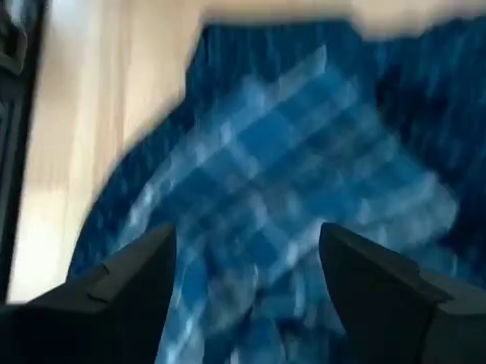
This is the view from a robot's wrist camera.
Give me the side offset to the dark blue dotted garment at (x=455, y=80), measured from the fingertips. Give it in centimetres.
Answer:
Right by 11.3 centimetres
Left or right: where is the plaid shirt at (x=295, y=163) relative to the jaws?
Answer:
Right
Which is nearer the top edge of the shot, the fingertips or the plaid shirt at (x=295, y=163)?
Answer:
The plaid shirt at (x=295, y=163)
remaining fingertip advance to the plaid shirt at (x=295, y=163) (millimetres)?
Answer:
85 millimetres
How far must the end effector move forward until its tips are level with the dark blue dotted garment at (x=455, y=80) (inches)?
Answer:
3.2 inches
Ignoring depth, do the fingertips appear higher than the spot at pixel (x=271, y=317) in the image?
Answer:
Yes
